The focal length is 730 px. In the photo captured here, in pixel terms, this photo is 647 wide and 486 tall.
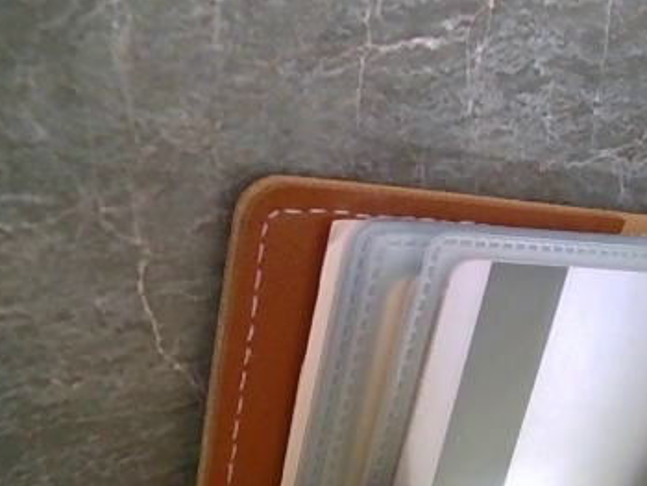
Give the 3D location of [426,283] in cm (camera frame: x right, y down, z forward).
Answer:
(1.3, 0.5, 8.7)

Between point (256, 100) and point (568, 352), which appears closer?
point (256, 100)

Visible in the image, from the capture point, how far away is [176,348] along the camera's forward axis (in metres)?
0.083

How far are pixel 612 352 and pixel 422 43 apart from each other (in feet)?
0.181

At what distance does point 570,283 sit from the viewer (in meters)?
0.098

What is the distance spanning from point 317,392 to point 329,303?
1.1cm

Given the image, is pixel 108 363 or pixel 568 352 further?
pixel 568 352

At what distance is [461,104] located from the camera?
89mm

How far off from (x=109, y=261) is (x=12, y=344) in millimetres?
13

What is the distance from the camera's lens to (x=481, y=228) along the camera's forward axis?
0.302 ft

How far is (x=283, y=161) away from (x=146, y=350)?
2.6cm

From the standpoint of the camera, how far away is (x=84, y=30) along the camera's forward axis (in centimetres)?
6.8

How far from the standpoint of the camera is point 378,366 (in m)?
0.089

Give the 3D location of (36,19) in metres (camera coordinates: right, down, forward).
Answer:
(-0.025, -0.020, 0.067)

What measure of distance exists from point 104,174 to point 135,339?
0.019 m

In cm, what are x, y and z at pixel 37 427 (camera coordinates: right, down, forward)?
(-3.0, 2.0, 7.9)

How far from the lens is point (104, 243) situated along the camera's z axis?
76 millimetres

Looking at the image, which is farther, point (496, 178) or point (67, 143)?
point (496, 178)

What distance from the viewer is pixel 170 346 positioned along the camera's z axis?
0.083 m

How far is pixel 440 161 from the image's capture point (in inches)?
3.56
